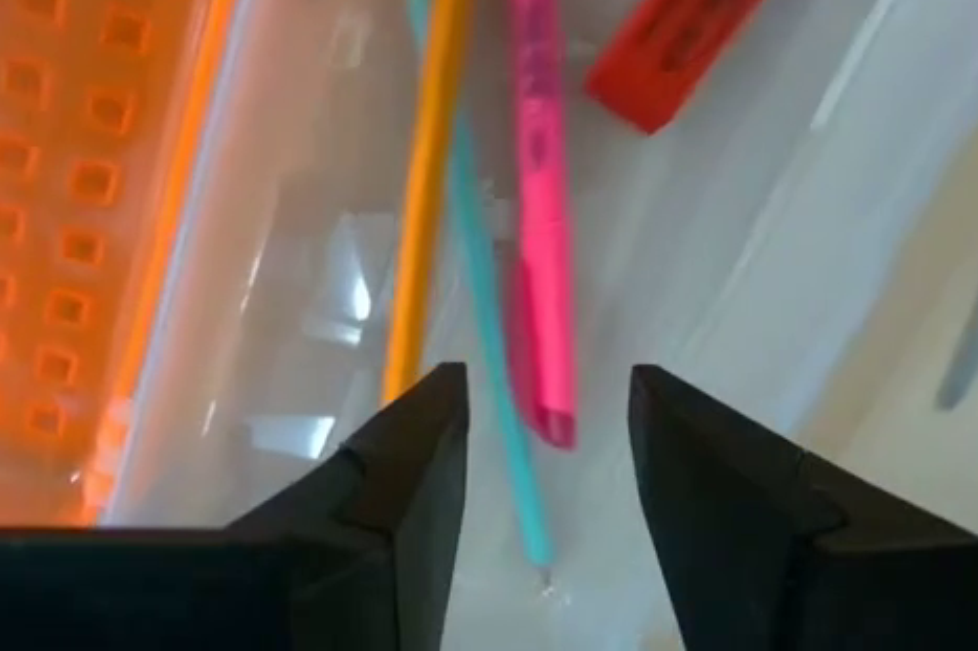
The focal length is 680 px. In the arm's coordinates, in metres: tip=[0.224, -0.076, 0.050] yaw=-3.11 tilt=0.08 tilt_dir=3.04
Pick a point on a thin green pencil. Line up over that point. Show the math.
Thin green pencil: at (507, 413)
Spot straight below the gripper: (524, 279)
Offset right in the picture ≈ -0.002 m
Offset up in the picture ≈ -0.046 m
Picture right, in the arm's axes = (cos(yaw), sin(yaw)) = (cos(-3.11), sin(-3.11)) = (-1.000, -0.032)
Picture up, in the arm's axes = (-sin(yaw), cos(yaw)) = (0.032, -1.000)
Move = offset right × picture right + offset up × picture up = -0.002 × (-1.000, -0.032) + (-0.046) × (0.032, -1.000) = (0.001, 0.046) m
Goal = tip + move = (0.224, -0.076) + (0.001, 0.046) = (0.225, -0.030) m
Length of the move = √(0.001² + 0.046²) = 0.046 m
Lined up before the move (within 0.02 m)? 0.046 ≥ 0.02, so no
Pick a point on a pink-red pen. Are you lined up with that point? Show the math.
Pink-red pen: at (537, 170)
Spot straight below the gripper: (524, 279)
Offset right in the picture ≈ 0.003 m
Offset up in the picture ≈ 0.026 m
Picture right, in the arm's axes = (cos(yaw), sin(yaw)) = (cos(-3.11), sin(-3.11)) = (-1.000, -0.032)
Picture up, in the arm's axes = (-sin(yaw), cos(yaw)) = (0.032, -1.000)
Move = offset right × picture right + offset up × picture up = 0.003 × (-1.000, -0.032) + 0.026 × (0.032, -1.000) = (-0.002, -0.026) m
Goal = tip + move = (0.224, -0.076) + (-0.002, -0.026) = (0.222, -0.102) m
Length of the move = √((-0.002)² + (-0.026)²) = 0.026 m
Lined up (within 0.02 m)? 0.026 ≥ 0.02, so no
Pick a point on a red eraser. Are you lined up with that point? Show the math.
Red eraser: at (692, 13)
Spot straight below the gripper: (524, 279)
Offset right in the picture ≈ 0.036 m
Offset up in the picture ≈ 0.059 m
Picture right, in the arm's axes = (cos(yaw), sin(yaw)) = (cos(-3.11), sin(-3.11)) = (-1.000, -0.032)
Picture up, in the arm's axes = (-sin(yaw), cos(yaw)) = (0.032, -1.000)
Move = offset right × picture right + offset up × picture up = 0.036 × (-1.000, -0.032) + 0.059 × (0.032, -1.000) = (-0.034, -0.060) m
Goal = tip + move = (0.224, -0.076) + (-0.034, -0.060) = (0.190, -0.136) m
Length of the move = √((-0.034)² + (-0.060)²) = 0.069 m
Lined up (within 0.02 m)? 0.069 ≥ 0.02, so no
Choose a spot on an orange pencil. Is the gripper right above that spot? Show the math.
Orange pencil: at (428, 191)
Spot straight below the gripper: (524, 279)
Offset right in the picture ≈ -0.021 m
Offset up in the picture ≈ 0.022 m
Picture right, in the arm's axes = (cos(yaw), sin(yaw)) = (cos(-3.11), sin(-3.11)) = (-1.000, -0.032)
Picture up, in the arm's axes = (-sin(yaw), cos(yaw)) = (0.032, -1.000)
Move = offset right × picture right + offset up × picture up = -0.021 × (-1.000, -0.032) + 0.022 × (0.032, -1.000) = (0.022, -0.021) m
Goal = tip + move = (0.224, -0.076) + (0.022, -0.021) = (0.246, -0.097) m
Length of the move = √(0.022² + (-0.021)²) = 0.030 m
Lined up (within 0.02 m)? 0.030 ≥ 0.02, so no
